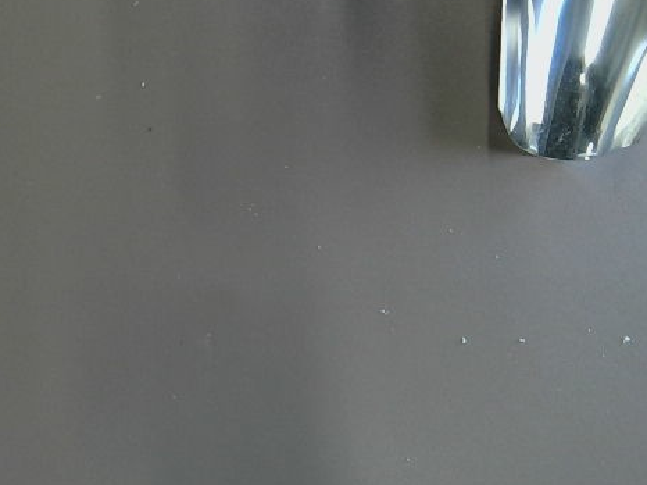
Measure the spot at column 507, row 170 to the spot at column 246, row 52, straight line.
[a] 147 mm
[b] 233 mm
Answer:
a
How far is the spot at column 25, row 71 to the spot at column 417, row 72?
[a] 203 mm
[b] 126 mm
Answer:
a
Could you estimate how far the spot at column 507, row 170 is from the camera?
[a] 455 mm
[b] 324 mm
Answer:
b
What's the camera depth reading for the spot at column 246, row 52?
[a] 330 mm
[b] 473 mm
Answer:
a
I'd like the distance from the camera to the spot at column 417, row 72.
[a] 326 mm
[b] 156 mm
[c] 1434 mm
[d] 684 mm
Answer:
a
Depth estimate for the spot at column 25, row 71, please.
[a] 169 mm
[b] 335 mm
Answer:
b
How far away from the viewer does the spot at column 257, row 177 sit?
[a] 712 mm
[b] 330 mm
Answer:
b
